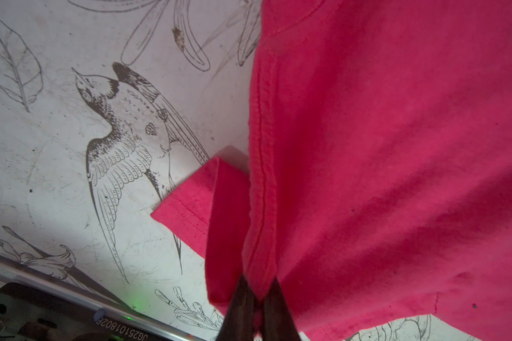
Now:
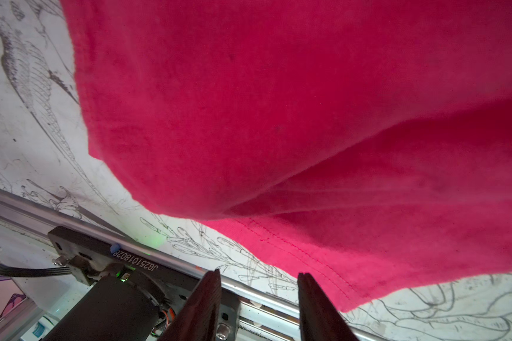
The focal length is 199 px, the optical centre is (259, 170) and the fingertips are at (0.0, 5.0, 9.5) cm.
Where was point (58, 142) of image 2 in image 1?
[103, 212]
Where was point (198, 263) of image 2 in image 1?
[195, 333]
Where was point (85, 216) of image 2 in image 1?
[72, 278]
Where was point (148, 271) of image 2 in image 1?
out of view
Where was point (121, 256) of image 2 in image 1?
[105, 325]
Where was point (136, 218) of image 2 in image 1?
[150, 289]
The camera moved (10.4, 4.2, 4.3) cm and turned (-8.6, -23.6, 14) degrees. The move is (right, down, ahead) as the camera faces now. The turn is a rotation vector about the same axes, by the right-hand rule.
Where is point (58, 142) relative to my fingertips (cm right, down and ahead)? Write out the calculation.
In image 1: (103, 212)
Lens distortion: small
Without the rotation = (103, 212) rotated by (8.6, 23.6, -14) degrees = (217, 197)
Parallax in x = 217 − 58 = 159 px
Pixels from centre = 217 − 259 = -42 px
Depth = (focal length × move right − pixels from centre × move ahead) ÷ parallax = (199 × 10.4 − (-42) × 4.3) ÷ 159 = (2069.6 − (-180.6)) ÷ 159 = 2250.2 ÷ 159 = 14.2 cm
Right of the camera ≈ -14.4 cm
Down from the camera ≈ -1.8 cm
Offset = (right, down, depth) − fingertips = (-14.4, -1.8, 14.2) − (0.0, 5.0, 9.5) = (-14.4, -6.8, 4.7) cm
Between the fingers? no
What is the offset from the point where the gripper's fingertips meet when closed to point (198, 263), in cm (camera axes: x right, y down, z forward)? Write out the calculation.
In image 1: (195, 333)
Lens distortion: small
Without the rotation = (195, 333) rotated by (8.6, 23.6, -14) degrees = (314, 287)
Parallax in x = 314 − 198 = 116 px
Pixels from centre = 314 − 259 = 55 px
Depth = (focal length × move right − pixels from centre × move ahead) ÷ parallax = (199 × 10.4 − 55 × 4.3) ÷ 116 = (2069.6 − 236.5) ÷ 116 = 1833.1 ÷ 116 = 15.8 cm
Right of the camera ≈ -4.8 cm
Down from the camera ≈ 7.0 cm
Offset = (right, down, depth) − fingertips = (-4.8, 7.0, 15.8) − (0.0, 5.0, 9.5) = (-4.8, 2.0, 6.3) cm
Between the fingers? no
